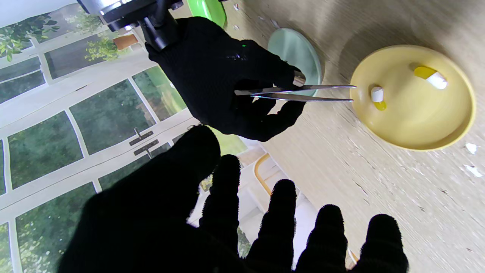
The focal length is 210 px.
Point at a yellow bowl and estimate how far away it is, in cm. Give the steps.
Position in the image: (413, 96)
Edges: (412, 45), (412, 150)
Size in the image = 150 - 45 = 105 px
Real size: about 9.0 cm
Distance = focal length * real size / size in the image = 210 * 9.0 / 105 = 18.0 cm
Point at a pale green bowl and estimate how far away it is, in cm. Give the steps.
Position in the image: (298, 53)
Edges: (274, 32), (322, 76)
Size in the image = sqrt((322 - 274)^2 + (76 - 32)^2) = 65 px
Real size: about 8.2 cm
Distance = focal length * real size / size in the image = 210 * 8.2 / 65 = 26.5 cm
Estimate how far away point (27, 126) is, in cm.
66.4
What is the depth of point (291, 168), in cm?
42.4
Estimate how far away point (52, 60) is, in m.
0.74
